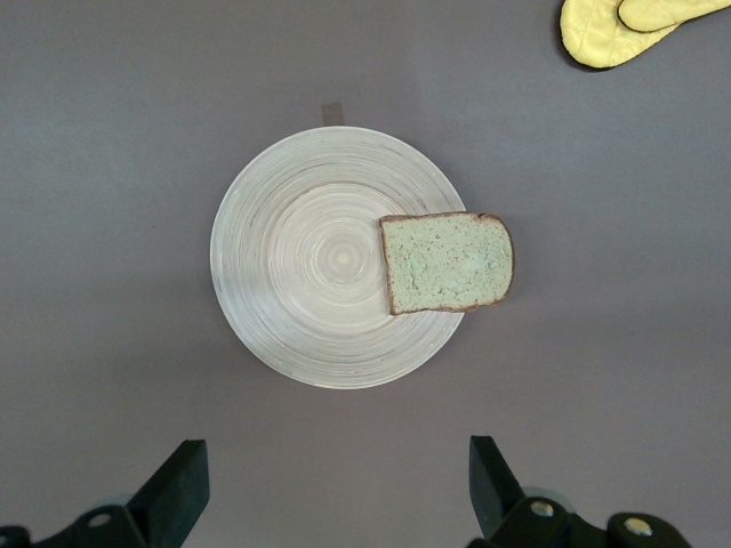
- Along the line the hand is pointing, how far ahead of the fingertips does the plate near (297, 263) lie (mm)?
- 374 mm.
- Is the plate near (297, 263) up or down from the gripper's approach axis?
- Up.
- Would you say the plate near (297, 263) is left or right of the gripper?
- Left.
